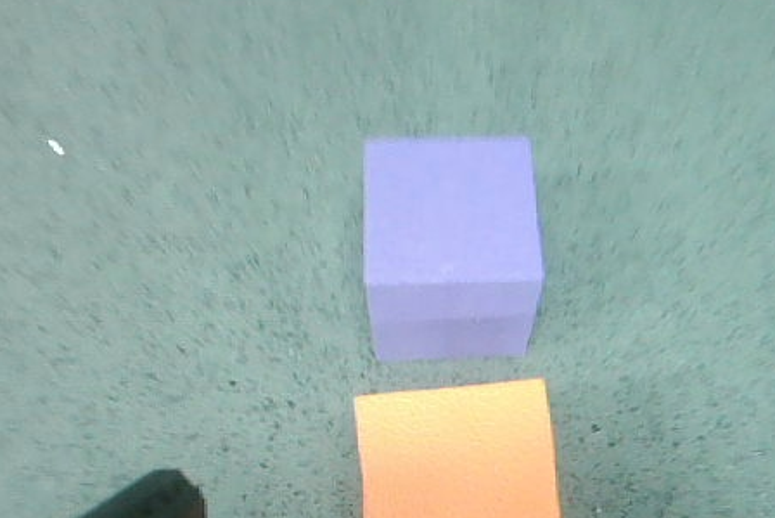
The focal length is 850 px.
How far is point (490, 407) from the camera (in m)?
0.26
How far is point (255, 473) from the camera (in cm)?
31.1
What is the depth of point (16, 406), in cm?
31.8
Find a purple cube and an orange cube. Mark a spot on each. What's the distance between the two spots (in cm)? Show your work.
Purple cube: pixel (454, 269), depth ≈ 28.6 cm
Orange cube: pixel (457, 461), depth ≈ 25.4 cm
Offset in the image plane ≈ 6.0 cm
Depth offset = 28.6 − 25.4 = 3.2 cm
Distance = √(offset in the image plane² + depth offset²) = √(6.0² + 3.2²) = 6.8 cm
